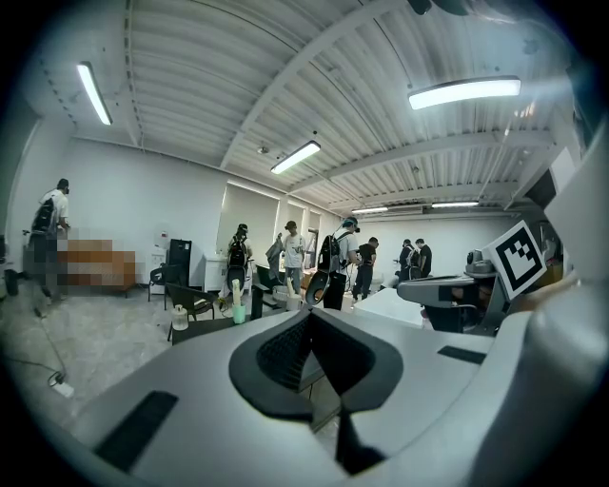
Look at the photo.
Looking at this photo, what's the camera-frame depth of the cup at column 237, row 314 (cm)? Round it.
~58 centimetres.

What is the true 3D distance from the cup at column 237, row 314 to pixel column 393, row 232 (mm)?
~5339 millimetres.

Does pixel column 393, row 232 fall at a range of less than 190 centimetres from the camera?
No.

